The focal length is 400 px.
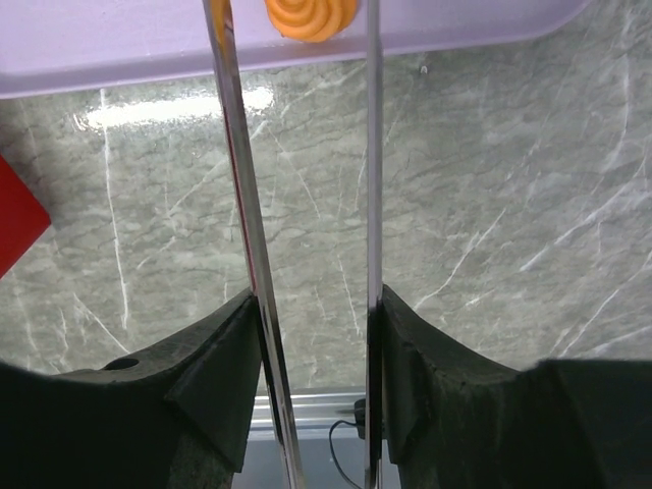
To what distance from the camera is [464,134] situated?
0.214m

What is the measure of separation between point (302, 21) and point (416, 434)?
0.161 metres

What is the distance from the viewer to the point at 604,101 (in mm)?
201

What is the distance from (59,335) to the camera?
338mm

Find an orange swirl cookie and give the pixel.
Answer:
(311, 15)

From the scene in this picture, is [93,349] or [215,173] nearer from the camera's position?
[215,173]

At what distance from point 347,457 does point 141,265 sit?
13.62 inches

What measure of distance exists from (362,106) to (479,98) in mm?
59

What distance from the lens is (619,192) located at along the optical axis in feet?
0.770

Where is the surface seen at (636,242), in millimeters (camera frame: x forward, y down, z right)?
(259, 0, 198)

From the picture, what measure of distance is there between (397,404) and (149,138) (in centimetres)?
19.6

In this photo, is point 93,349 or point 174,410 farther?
point 93,349

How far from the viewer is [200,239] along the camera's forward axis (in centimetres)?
26.5

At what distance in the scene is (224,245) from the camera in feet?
0.877

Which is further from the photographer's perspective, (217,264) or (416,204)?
(217,264)

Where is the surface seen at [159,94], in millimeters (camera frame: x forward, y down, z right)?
(203, -76, -89)

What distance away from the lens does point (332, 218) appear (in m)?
0.251

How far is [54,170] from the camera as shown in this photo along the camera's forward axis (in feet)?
0.764
